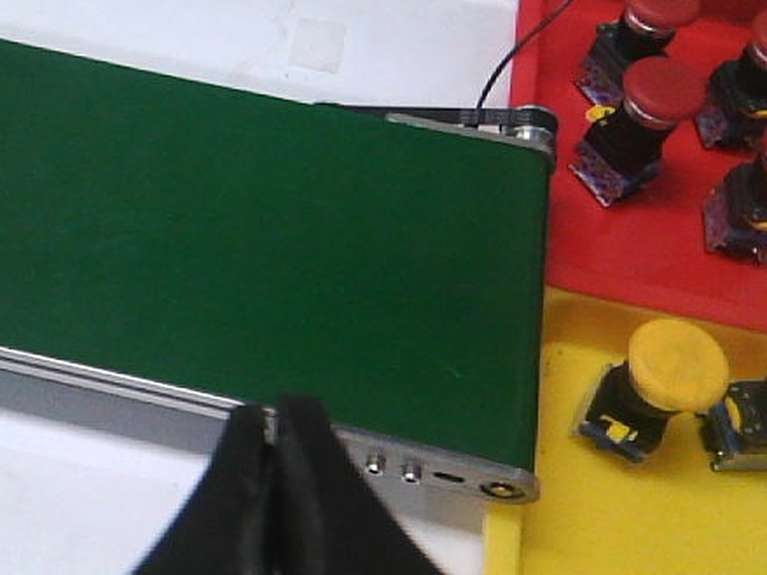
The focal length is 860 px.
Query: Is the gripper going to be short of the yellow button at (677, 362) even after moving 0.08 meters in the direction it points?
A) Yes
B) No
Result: A)
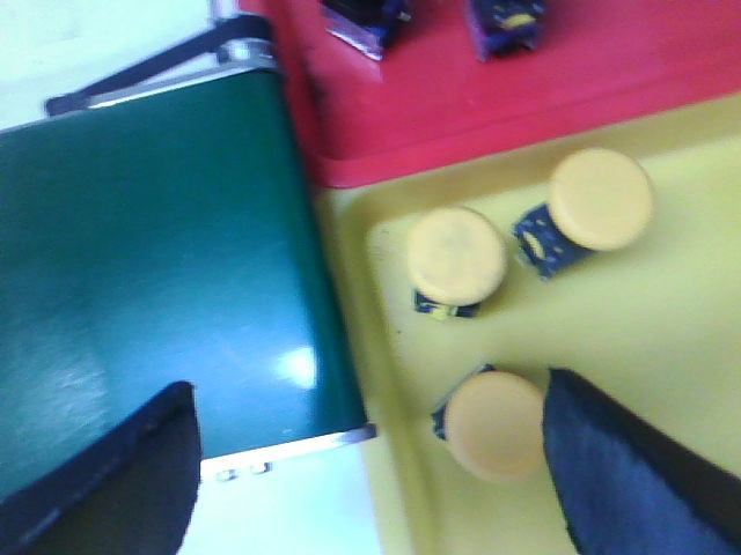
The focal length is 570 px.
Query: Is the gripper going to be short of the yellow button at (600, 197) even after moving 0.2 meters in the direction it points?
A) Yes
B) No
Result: B)
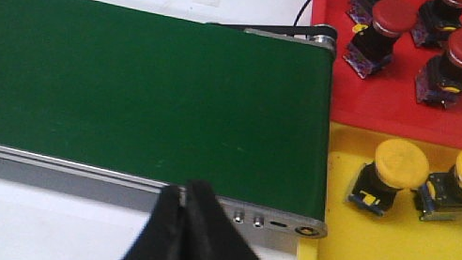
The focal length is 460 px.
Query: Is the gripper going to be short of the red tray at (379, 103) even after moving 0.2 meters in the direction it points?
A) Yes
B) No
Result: A)
